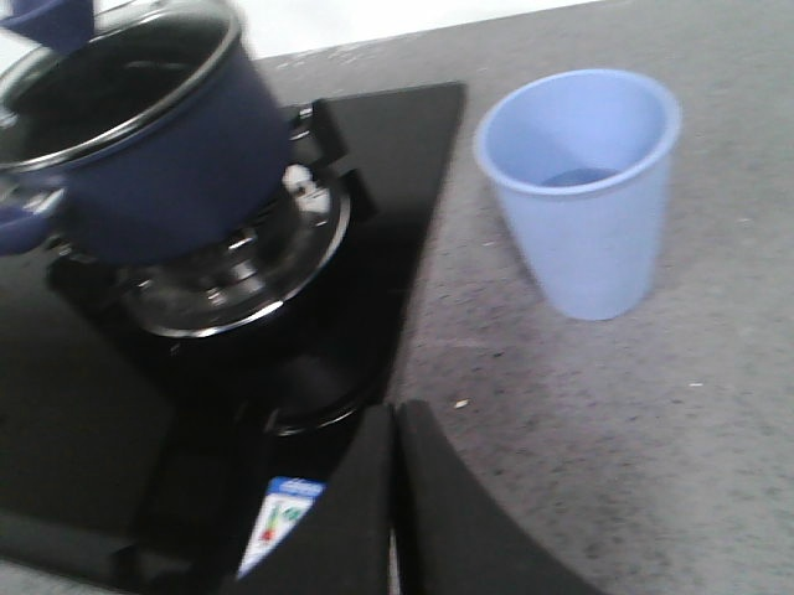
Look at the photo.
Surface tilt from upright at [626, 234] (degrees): 7 deg
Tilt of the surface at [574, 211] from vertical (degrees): 6 deg
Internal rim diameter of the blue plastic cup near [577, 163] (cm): 8.1 cm
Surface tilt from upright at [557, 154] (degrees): 15 deg
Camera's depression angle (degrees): 48 deg
